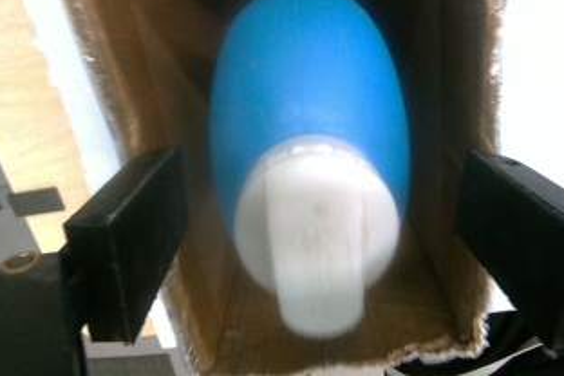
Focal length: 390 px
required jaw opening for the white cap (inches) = 1.2
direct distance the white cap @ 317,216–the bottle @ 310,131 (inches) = 0.9
